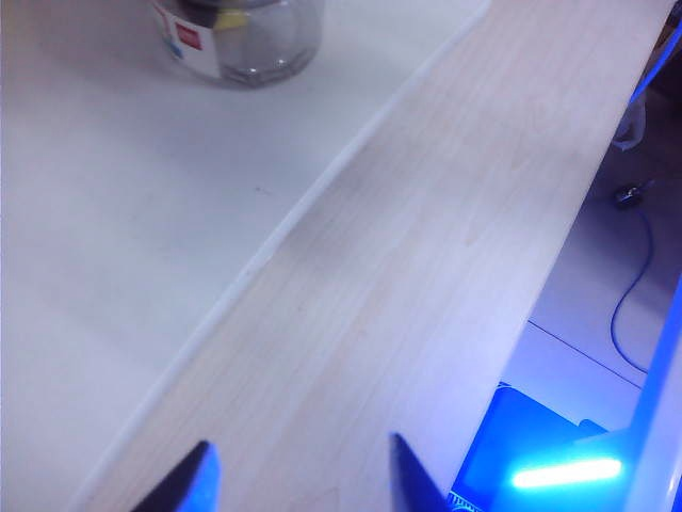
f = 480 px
In the comparison between the spot at (150, 456) and the spot at (601, 376), the closer to the camera is the spot at (150, 456).
The z-distance from the camera to the spot at (37, 106) is 27 centimetres.
The image puts the spot at (644, 255) at a depth of 126 centimetres.
Of the spot at (318, 67) and the spot at (637, 241), the more distant from the viewpoint is the spot at (637, 241).
